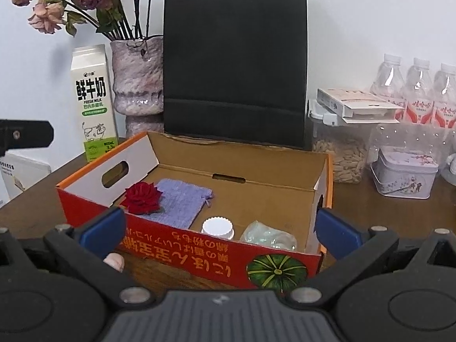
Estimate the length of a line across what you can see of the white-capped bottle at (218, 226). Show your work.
Real size ≈ 4.0 cm
Edge pixels: (203, 223), (234, 230)
Size in pixels = sqrt((234 - 203)^2 + (230 - 223)^2) = 32 px
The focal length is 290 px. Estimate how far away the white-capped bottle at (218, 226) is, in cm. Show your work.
Depth = focal length * real size / size in pixels = 290 * 4.0 / 32 = 36.2 cm
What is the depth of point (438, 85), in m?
0.432
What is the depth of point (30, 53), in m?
0.747
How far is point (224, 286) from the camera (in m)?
0.281
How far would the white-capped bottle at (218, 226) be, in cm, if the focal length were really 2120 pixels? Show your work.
Depth = focal length * real size / size in pixels = 2120 * 4.0 / 32 = 265.0 cm
